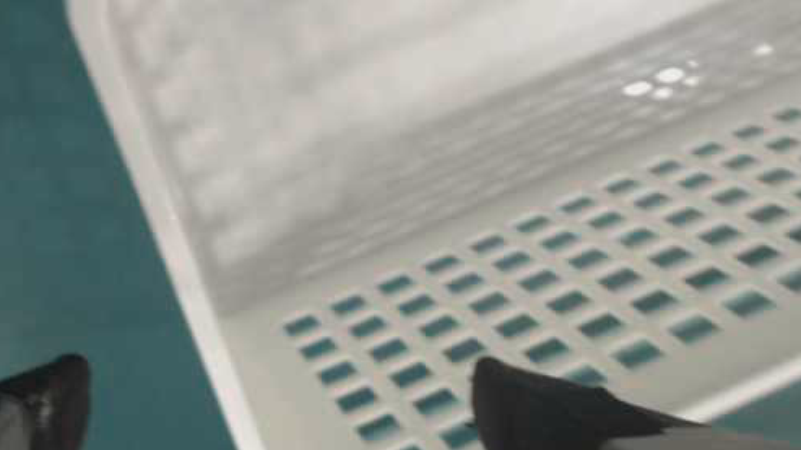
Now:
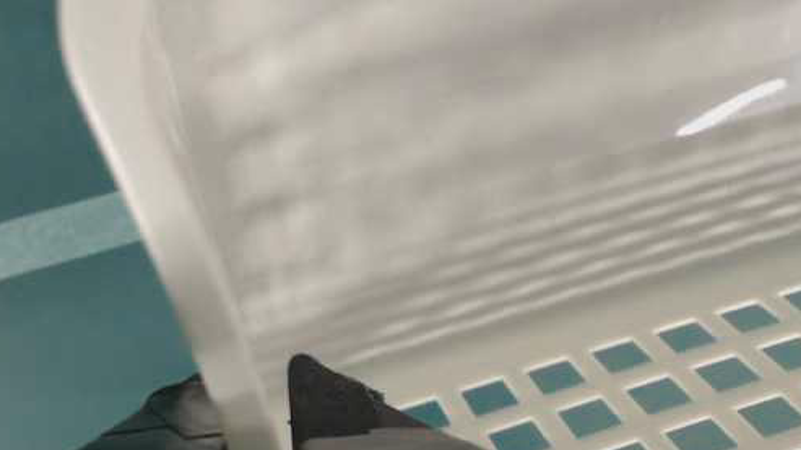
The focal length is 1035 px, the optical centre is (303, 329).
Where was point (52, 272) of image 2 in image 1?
out of view
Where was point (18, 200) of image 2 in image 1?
out of view
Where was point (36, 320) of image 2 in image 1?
out of view
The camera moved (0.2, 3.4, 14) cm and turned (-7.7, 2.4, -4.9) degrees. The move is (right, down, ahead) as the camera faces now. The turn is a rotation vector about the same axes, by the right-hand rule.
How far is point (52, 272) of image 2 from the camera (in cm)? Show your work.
Match in image 1: out of view, so can't triangulate
Depth: about 22.5 cm
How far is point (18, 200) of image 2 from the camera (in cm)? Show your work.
Match in image 1: out of view, so can't triangulate
Depth: about 21.5 cm
